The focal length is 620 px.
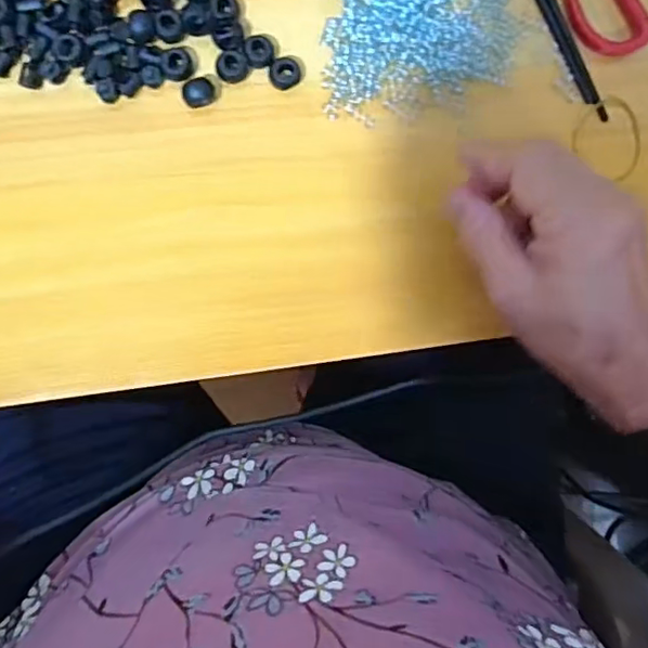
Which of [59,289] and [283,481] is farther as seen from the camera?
[283,481]

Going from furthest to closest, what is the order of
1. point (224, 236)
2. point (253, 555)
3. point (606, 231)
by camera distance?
point (224, 236)
point (253, 555)
point (606, 231)

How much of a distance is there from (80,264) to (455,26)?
24.2cm

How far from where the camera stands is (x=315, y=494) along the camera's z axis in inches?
13.52

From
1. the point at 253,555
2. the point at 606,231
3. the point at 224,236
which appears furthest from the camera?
the point at 224,236

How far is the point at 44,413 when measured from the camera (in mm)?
409

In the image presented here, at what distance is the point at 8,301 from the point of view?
1.058ft

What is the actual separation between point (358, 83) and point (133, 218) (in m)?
0.142

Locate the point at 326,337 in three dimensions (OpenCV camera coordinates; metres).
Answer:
(0.002, 0.005, 0.345)

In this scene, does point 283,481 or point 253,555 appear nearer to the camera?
point 253,555

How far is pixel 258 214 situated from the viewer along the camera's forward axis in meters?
0.334

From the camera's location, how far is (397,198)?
336mm

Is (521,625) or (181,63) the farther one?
(181,63)

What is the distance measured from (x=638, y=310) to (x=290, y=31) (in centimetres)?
23.3

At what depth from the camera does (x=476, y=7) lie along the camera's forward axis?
33.6 centimetres

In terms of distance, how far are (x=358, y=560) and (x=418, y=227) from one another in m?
0.167

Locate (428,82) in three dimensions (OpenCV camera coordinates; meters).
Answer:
(0.060, -0.138, 0.337)

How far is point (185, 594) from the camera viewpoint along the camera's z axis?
0.289 m

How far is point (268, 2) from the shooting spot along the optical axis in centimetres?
33.5

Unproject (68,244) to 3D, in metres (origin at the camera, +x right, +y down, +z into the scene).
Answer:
(-0.132, -0.043, 0.323)

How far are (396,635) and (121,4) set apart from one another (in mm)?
327

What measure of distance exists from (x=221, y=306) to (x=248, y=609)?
0.143m

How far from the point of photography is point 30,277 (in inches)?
12.70
